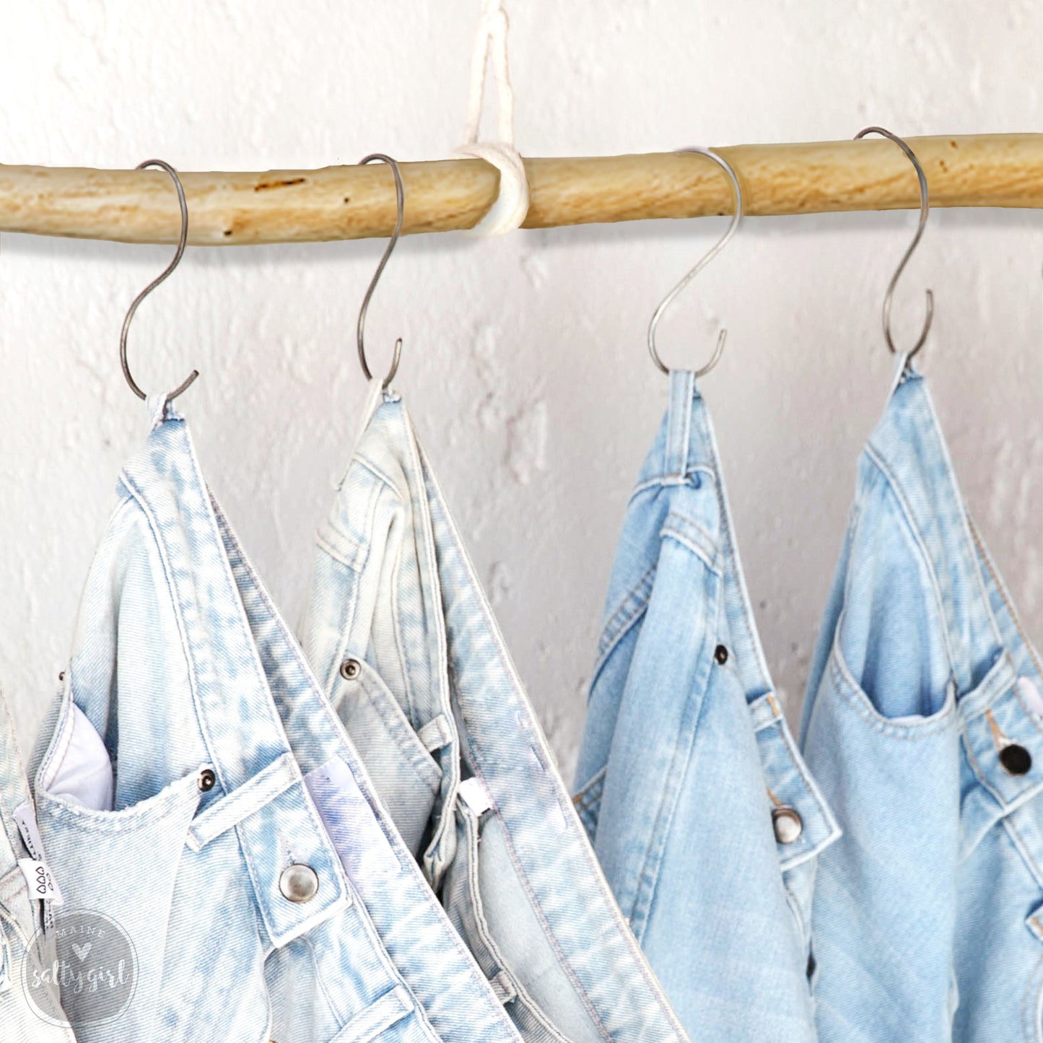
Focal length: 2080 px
I need the length of the metal s-hook located at <156, 285>. Use cm. Roughly is fine. Return JSON. -> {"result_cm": 10}
